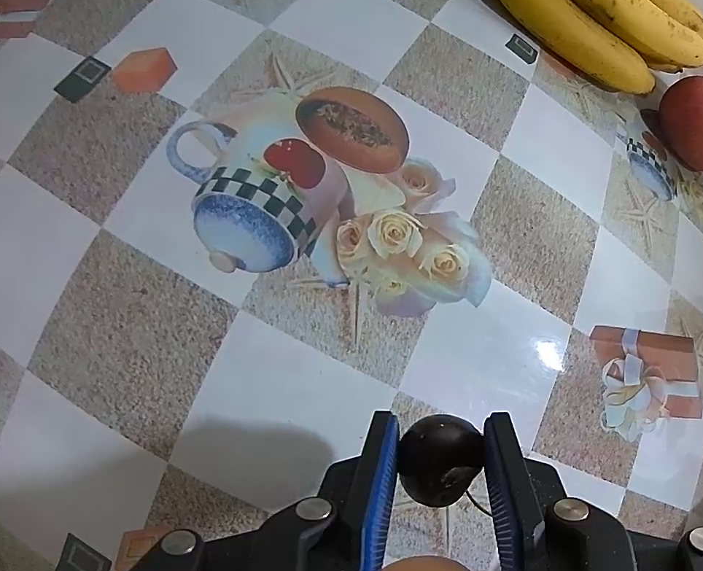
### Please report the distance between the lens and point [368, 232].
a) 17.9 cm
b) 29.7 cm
a

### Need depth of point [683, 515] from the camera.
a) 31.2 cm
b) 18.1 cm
b

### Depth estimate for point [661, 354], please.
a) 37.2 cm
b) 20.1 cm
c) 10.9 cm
b

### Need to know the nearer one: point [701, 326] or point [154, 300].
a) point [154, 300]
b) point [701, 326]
a

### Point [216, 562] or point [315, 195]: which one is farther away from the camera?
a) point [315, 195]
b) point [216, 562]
a

